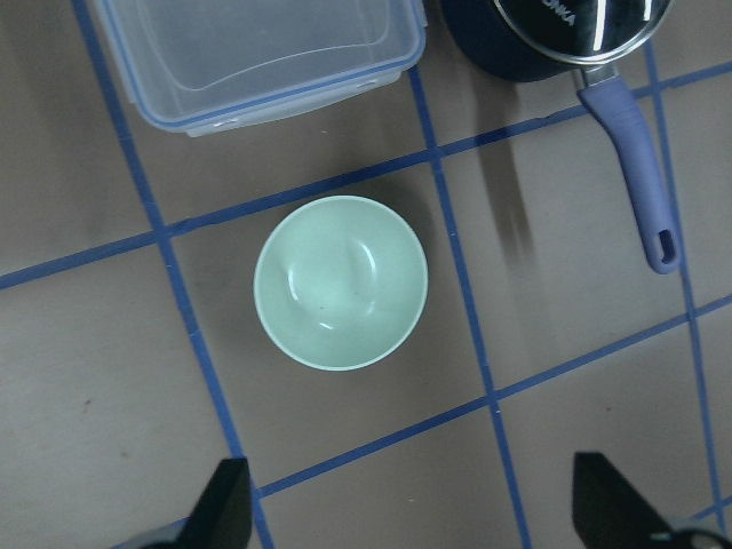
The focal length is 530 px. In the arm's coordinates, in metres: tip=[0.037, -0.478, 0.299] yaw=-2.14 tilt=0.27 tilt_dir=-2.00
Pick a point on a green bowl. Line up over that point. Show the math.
Green bowl: at (341, 268)
Where the gripper would land: (293, 323)
Error right in the image: about 0.043 m
Error up in the image: about 0.042 m
Image right, in the arm's axes = (cos(yaw), sin(yaw)) = (cos(-2.14), sin(-2.14)) = (-0.539, -0.842)
Image up, in the arm's axes = (-sin(yaw), cos(yaw)) = (0.842, -0.539)
Move = error right * image right + error up * image up = 0.043 * (-0.539, -0.842) + 0.042 * (0.842, -0.539) = (0.012, -0.059) m
New position = tip + move = (0.037, -0.478) + (0.012, -0.059) = (0.049, -0.537) m
Length of the move = sqrt(0.012^2 + (-0.059)^2) = 0.060 m
Already lined up (within 0.02 m)? 0.060 >= 0.02, so no
